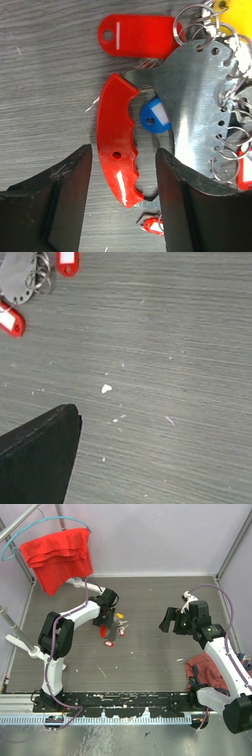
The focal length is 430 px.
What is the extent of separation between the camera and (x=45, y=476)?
0.413ft

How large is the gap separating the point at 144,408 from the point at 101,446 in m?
0.058

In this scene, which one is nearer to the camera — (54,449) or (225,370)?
(54,449)

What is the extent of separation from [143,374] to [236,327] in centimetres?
8.8

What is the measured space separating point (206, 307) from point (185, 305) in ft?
0.060

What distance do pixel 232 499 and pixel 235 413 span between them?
0.068 meters

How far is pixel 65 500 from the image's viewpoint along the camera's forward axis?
41.4 centimetres

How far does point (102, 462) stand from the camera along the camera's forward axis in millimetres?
387

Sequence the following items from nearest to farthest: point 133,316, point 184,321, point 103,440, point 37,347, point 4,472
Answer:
point 4,472 → point 184,321 → point 133,316 → point 103,440 → point 37,347

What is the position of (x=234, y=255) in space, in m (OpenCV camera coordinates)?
(0.079, -0.090, 0.301)

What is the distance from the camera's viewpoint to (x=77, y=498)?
40.7cm

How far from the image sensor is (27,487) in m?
0.115

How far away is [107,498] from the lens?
1.274 feet

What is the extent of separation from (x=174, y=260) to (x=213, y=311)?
5.1cm

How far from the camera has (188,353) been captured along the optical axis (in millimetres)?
330

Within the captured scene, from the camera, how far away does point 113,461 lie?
380mm

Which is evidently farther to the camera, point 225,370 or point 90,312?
point 90,312

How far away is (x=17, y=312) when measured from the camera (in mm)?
420

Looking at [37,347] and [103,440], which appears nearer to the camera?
[103,440]

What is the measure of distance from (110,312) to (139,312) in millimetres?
28

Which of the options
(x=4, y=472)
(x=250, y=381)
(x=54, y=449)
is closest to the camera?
(x=4, y=472)

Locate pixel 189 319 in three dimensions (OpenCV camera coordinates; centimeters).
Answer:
(4.9, -4.5, 32.6)

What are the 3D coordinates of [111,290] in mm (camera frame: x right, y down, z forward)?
(-11, -73, 362)
